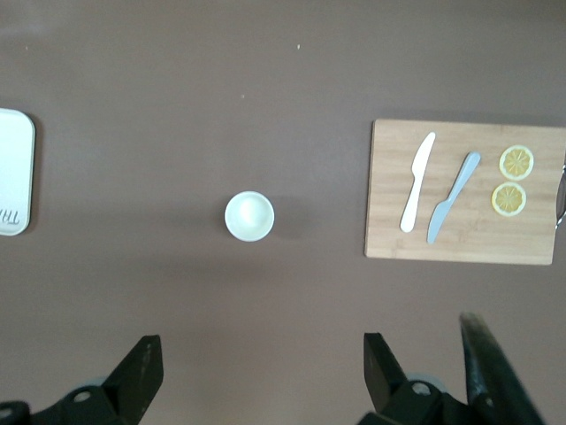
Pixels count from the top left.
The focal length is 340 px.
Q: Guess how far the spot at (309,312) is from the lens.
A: About 62.5 cm.
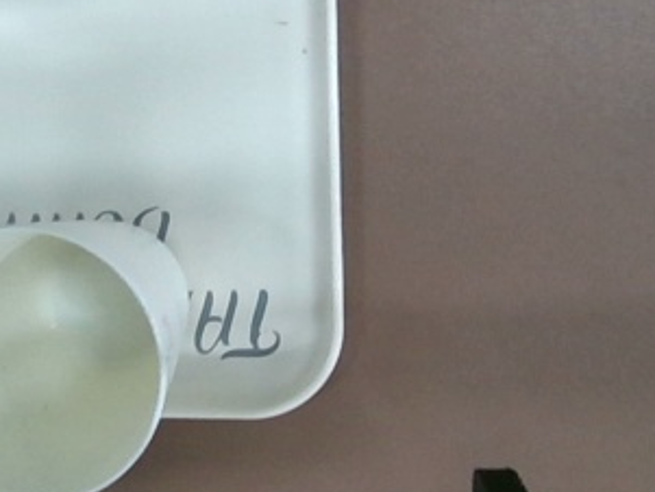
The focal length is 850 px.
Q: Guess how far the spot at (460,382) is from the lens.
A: About 30.4 cm.
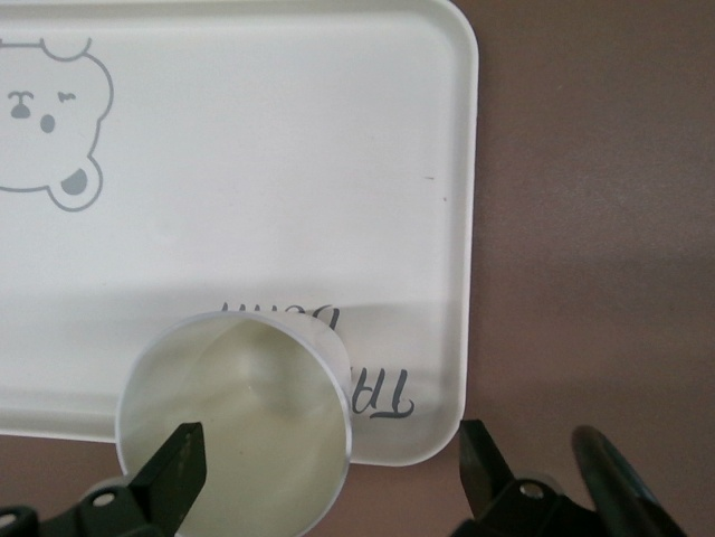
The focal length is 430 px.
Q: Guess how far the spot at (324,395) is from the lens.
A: About 21.3 cm.
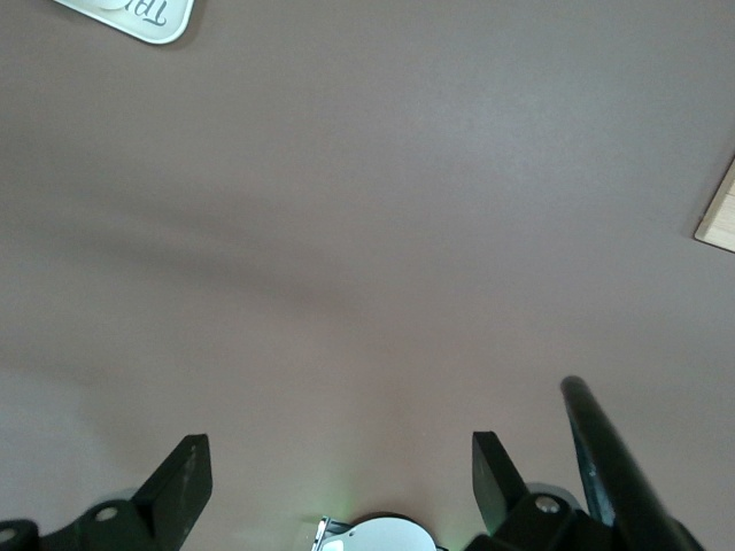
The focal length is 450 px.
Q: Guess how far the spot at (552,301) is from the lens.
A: About 53.7 cm.
